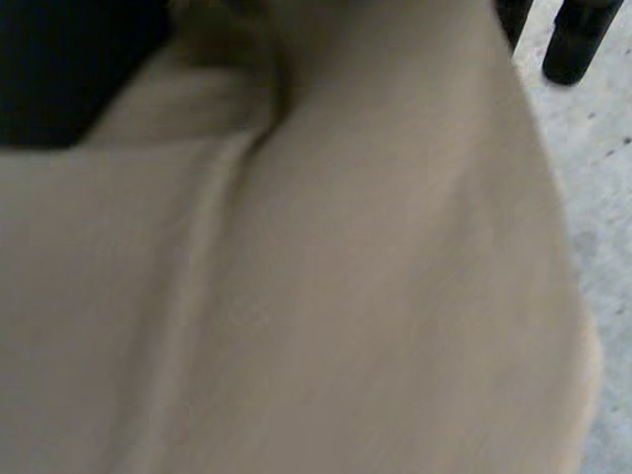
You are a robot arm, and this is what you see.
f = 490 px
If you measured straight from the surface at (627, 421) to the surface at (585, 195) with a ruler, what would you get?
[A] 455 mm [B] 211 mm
B
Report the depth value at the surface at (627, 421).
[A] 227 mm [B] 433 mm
B
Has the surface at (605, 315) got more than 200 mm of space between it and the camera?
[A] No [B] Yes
B
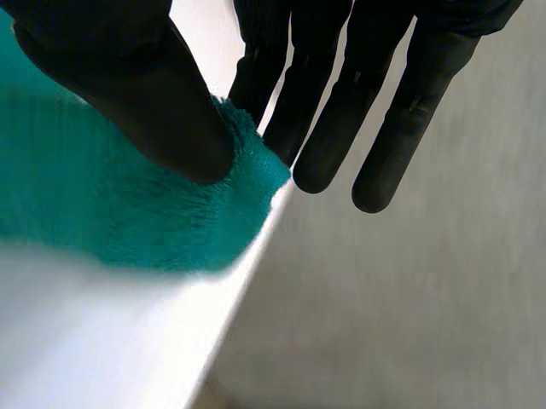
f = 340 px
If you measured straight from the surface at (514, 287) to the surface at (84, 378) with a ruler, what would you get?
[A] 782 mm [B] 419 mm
A
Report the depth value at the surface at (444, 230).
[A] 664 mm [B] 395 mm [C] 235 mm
A
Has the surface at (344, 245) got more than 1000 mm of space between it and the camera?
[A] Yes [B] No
B
